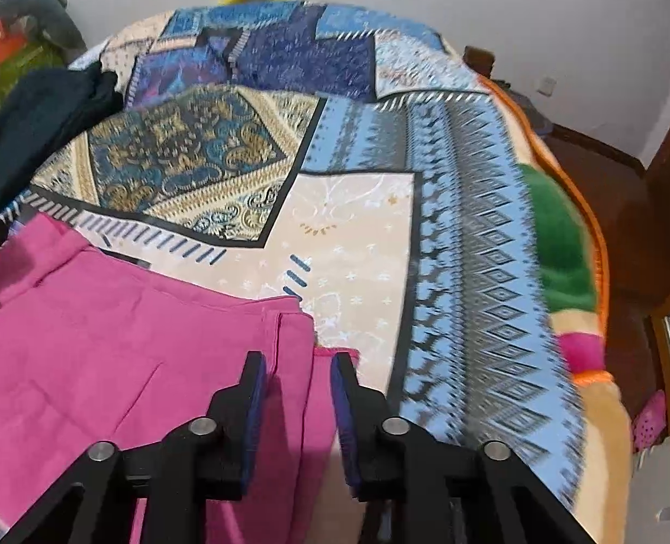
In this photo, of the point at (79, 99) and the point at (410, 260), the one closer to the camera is the point at (410, 260).
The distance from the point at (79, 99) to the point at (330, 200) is 0.342 m.
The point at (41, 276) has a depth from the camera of 0.155 m.
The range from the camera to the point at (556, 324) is 0.165 m.
